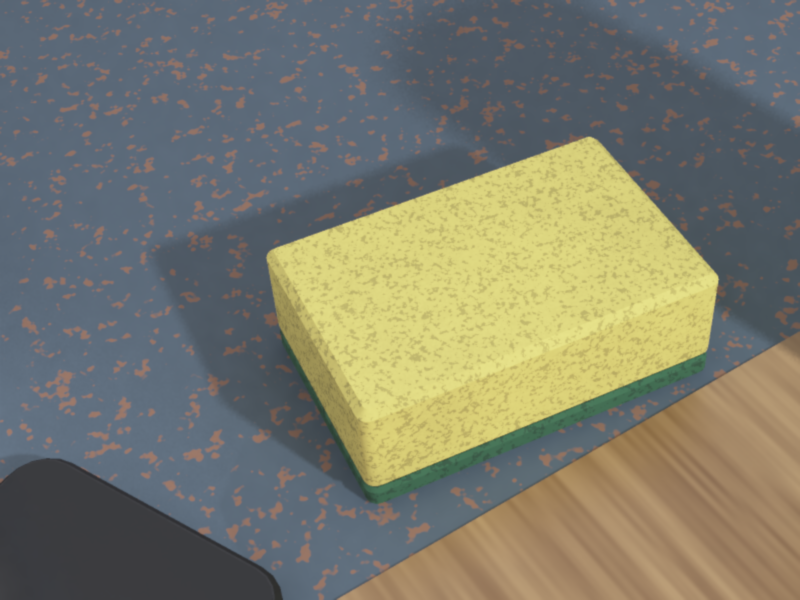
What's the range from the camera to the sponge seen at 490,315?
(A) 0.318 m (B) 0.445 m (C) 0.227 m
(A)
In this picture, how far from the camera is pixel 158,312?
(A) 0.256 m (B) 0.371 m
(B)
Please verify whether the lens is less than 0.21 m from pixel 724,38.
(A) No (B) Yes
(A)
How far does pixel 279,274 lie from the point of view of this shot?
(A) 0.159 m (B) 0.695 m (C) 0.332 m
(C)
